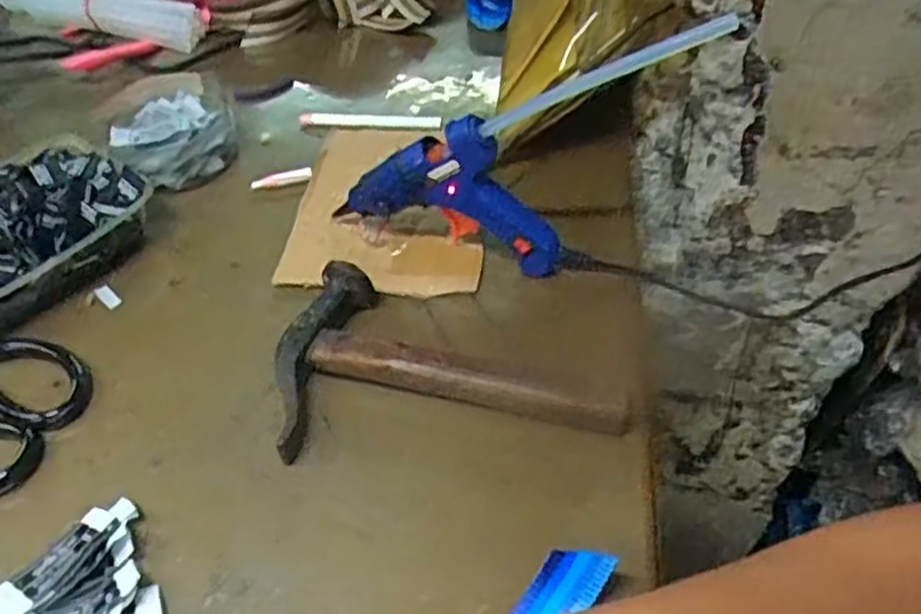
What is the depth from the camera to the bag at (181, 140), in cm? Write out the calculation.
Opposite edges: (107, 133), (239, 133)
Physical size across the view: about 9.9 cm
Apparent size = 239 - 107 = 132 px
Focal length: about 750 px
Depth = focal length * physical size / apparent size = 750 * 9.9 / 132 = 56.2 cm
